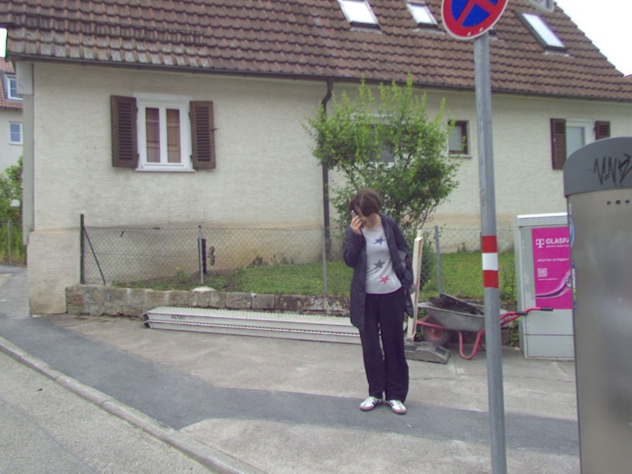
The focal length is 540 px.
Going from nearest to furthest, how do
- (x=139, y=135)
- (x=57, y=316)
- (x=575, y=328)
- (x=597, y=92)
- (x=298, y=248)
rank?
1. (x=575, y=328)
2. (x=57, y=316)
3. (x=139, y=135)
4. (x=298, y=248)
5. (x=597, y=92)

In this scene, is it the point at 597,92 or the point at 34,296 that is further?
the point at 597,92

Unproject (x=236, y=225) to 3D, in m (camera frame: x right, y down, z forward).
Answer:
(-1.37, -0.20, 9.16)

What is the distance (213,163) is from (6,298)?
13.8 ft

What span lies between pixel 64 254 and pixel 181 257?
177 cm

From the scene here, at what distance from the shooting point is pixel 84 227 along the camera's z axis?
7.91 meters

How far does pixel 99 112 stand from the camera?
27.2ft

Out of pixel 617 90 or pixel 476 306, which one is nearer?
pixel 476 306

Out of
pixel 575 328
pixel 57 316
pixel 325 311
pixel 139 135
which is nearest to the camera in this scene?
pixel 575 328

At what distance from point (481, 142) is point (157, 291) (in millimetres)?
7538

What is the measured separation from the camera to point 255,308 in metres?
7.07

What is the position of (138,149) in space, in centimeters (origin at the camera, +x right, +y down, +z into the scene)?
(-285, -136, 845)

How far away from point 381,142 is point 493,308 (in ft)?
9.42

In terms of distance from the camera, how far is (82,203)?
8108mm

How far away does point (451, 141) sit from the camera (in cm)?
738

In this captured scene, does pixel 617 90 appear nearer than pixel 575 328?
No

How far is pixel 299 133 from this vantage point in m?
9.80

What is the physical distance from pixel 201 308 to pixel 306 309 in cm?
147

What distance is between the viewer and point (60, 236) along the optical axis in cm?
781

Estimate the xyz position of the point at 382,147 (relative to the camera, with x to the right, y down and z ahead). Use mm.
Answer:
(936, -1258, 7904)

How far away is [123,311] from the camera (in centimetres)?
752

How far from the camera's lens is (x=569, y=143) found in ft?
41.4

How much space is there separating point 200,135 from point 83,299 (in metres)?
3.17
